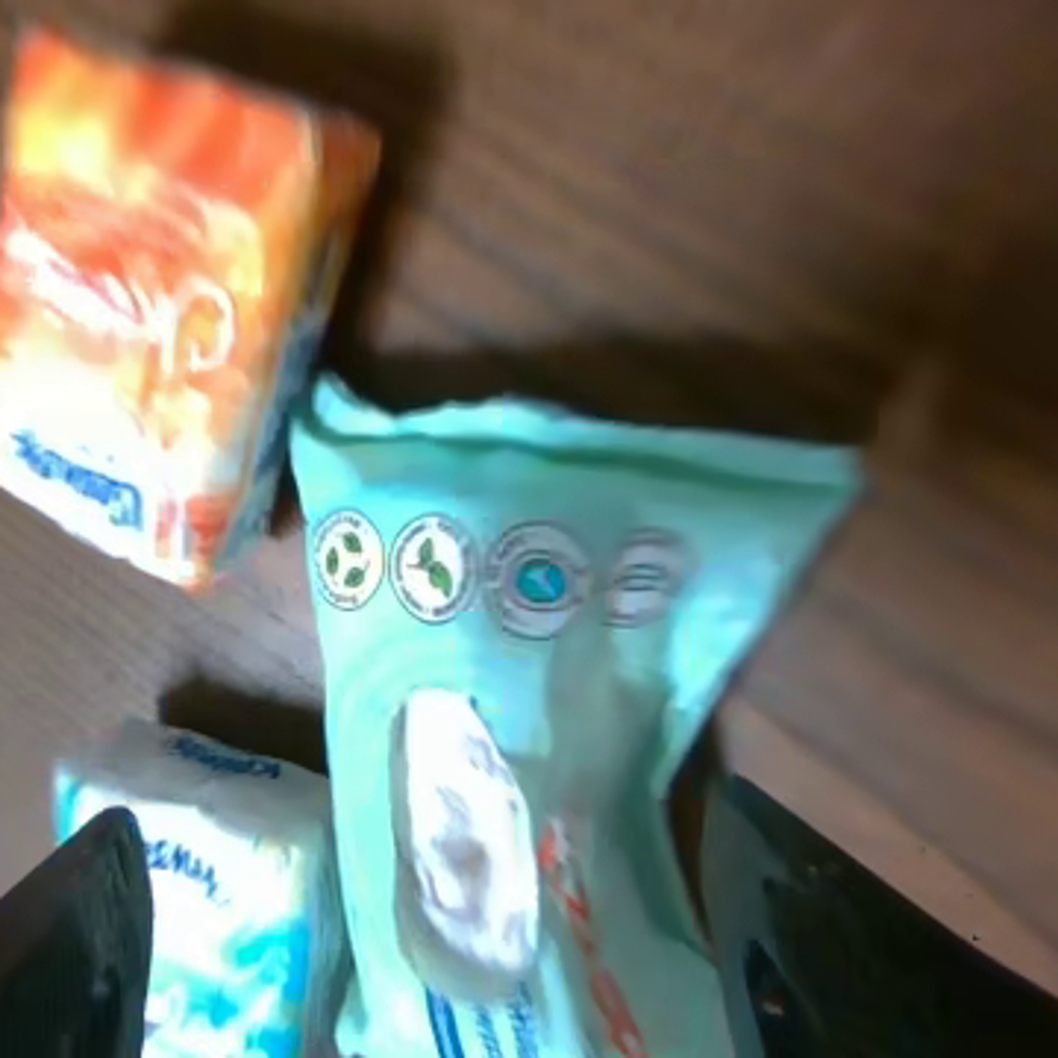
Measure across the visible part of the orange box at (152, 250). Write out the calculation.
Actual size ≈ 7.2 cm
Endpoints: (68, 527), (208, 72)
Size in pixels = √((208 − 68)² + (527 − 72)²) = 476 px
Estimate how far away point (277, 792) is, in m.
0.17
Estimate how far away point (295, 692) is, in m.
0.18
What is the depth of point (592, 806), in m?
0.13
